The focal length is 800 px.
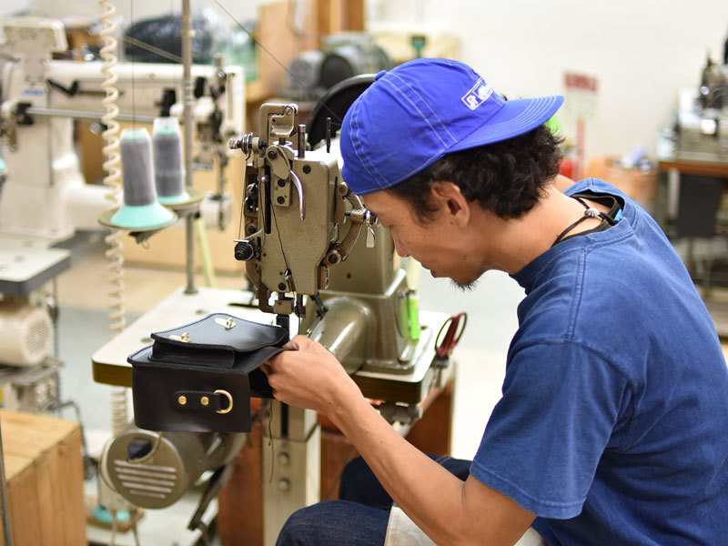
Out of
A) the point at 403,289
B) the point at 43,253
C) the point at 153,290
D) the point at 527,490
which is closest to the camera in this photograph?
the point at 527,490

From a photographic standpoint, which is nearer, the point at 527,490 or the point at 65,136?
the point at 527,490

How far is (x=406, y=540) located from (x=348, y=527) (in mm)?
103

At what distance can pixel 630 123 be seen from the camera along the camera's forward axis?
5031mm

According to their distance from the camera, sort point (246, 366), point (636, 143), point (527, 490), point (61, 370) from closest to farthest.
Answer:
point (527, 490)
point (246, 366)
point (61, 370)
point (636, 143)

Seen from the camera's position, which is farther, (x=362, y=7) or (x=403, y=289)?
(x=362, y=7)

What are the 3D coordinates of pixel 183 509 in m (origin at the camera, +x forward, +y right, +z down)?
(2.29, -0.51, 0.67)

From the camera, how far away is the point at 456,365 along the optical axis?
223 cm

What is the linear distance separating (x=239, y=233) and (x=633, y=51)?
417 centimetres

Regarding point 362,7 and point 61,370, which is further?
point 362,7

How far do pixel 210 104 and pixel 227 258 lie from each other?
1779 millimetres

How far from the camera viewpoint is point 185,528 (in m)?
2.20

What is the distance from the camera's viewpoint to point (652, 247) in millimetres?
1107

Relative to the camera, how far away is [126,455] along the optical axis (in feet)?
5.07

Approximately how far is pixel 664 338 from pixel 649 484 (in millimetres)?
197

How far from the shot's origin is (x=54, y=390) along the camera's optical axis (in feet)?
7.64

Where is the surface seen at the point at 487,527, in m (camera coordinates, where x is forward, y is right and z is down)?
(0.98, 0.15, 0.31)

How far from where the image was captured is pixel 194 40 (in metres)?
3.26

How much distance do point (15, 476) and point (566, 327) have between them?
1230 mm

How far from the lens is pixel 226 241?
3.97m

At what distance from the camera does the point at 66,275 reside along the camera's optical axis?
4020 millimetres

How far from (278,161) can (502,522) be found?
0.63m

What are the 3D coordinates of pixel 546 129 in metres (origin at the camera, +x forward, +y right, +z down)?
(1.10, 0.25, -0.20)
